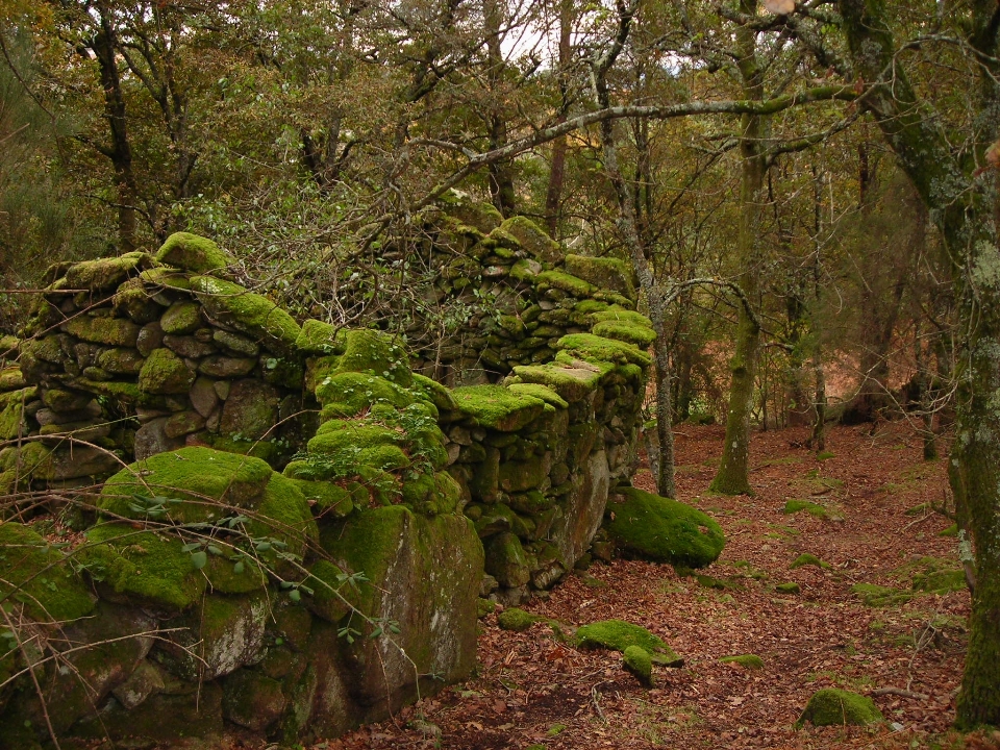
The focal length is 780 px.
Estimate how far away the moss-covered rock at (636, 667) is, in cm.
592.2
